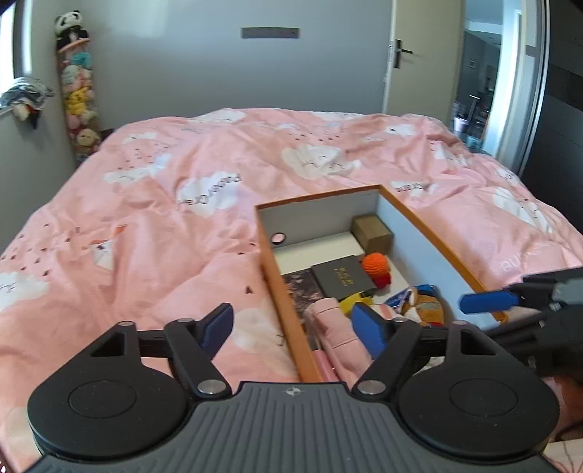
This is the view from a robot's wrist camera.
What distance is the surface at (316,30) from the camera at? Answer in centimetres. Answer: around 157.3 centimetres
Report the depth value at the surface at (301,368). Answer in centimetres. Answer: around 26.9 centimetres
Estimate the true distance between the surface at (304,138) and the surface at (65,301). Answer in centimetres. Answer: around 73.6 centimetres
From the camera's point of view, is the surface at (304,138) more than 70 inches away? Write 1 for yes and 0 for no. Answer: 0
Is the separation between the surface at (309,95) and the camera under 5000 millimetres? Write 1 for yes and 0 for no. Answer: 1
